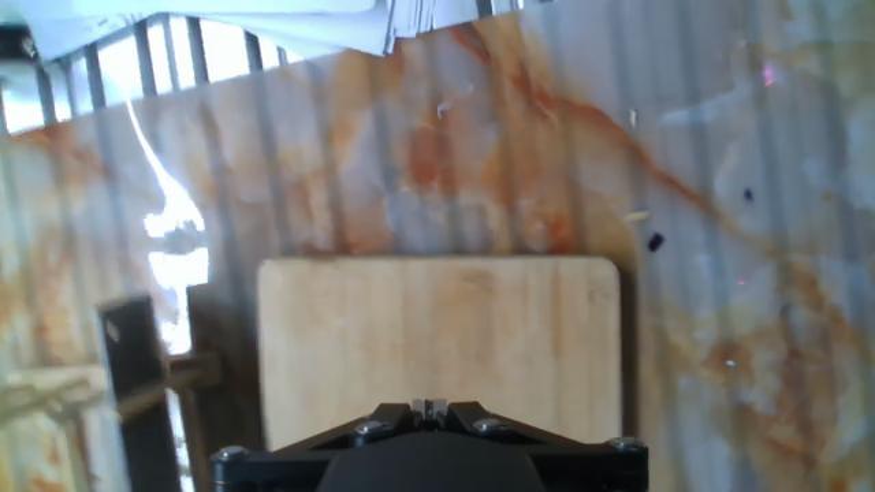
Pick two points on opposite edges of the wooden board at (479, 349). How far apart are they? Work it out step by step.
True size: about 23.4 cm
Edge pixels: (261, 354), (619, 346)
Size in pixels = sqrt((619 - 261)^2 + (354 - 346)^2) = 358 px
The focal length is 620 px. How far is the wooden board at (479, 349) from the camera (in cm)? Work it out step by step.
Distance = focal length * true size / size in pixels = 620 * 23.4 / 358 = 40.5 cm
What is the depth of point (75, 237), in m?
0.45
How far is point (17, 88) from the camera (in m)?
0.45
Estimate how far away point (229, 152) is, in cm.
42.9
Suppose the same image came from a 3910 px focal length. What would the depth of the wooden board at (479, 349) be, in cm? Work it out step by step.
Distance = focal length * true size / size in pixels = 3910 * 23.4 / 358 = 255.6 cm
